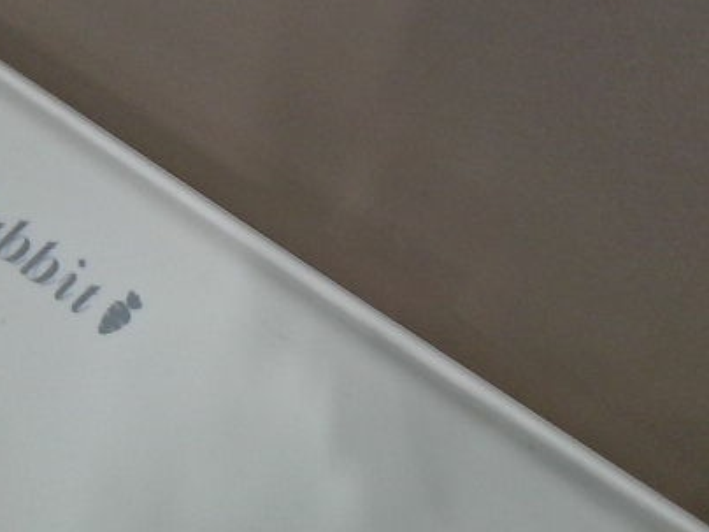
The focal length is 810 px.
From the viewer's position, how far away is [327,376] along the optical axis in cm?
20.4

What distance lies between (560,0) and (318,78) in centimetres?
6.0

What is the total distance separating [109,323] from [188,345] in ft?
0.084

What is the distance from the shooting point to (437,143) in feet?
0.626

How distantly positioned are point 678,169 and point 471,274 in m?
0.051

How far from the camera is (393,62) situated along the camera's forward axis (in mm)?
193

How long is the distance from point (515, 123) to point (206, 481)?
0.408 ft

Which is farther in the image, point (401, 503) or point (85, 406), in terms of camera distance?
point (85, 406)

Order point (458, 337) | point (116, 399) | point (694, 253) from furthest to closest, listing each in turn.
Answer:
point (116, 399) → point (458, 337) → point (694, 253)

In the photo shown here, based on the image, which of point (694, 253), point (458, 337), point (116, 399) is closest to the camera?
point (694, 253)

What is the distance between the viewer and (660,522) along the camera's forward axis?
17.3 cm

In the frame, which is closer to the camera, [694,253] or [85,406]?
[694,253]

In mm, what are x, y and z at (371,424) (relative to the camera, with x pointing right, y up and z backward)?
(4, -39, -201)

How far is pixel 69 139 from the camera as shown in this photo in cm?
22.5

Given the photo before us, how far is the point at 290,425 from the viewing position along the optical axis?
209 mm

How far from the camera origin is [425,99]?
0.191 m

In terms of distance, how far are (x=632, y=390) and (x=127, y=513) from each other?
0.143 m

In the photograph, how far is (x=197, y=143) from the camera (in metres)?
0.214

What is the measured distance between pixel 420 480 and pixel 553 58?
0.104m

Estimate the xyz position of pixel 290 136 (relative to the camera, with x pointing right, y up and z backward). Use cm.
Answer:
(-1.6, 3.3, -20.4)

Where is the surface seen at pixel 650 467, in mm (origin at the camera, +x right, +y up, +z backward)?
(66, -45, -180)

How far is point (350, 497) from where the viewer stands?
8.06 inches

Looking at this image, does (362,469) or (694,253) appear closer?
(694,253)
